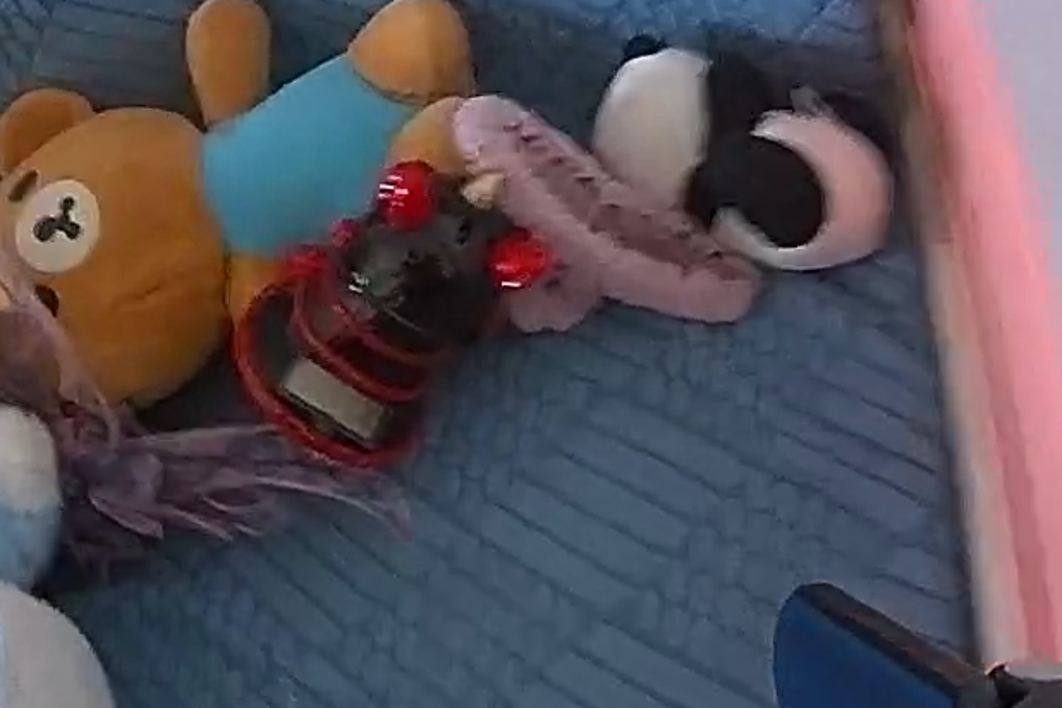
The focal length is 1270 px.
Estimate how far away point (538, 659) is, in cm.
35.6
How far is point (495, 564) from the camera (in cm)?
37.9
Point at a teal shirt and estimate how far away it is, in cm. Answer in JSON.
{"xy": [294, 165], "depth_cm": 42.7}
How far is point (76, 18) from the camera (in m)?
0.46
